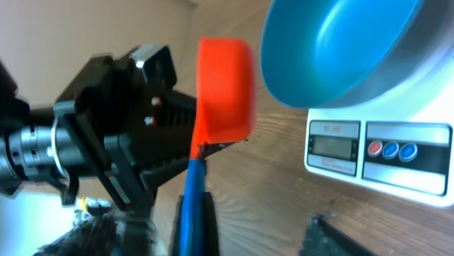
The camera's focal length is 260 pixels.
Query: How far do the fingertips need to slide left or right to match up with the white scale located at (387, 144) (centimetres)? Just the number. Count left as positive.
Result: -15.6
Query: Please estimate how far the blue bowl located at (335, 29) lies ahead of the gripper tips along its pointing axis. Report lengths in centimetres. Just the number.
Result: 23.1
Query: 2 cm forward along the gripper axis — would that still leave it short of the orange scoop?
Result: yes
Query: how far ahead along the gripper direction is the white scale
Report lengths in centimetres. Just the number.
Result: 13.8
Query: How far to the left or right of where the gripper is pointing is the blue bowl (centimetres)? Just the number. Positive means left.
Result: -13.2
Query: The orange scoop sideways from the fingers: how far (centimetres)? Just the number. Positive means left.
Result: -0.7
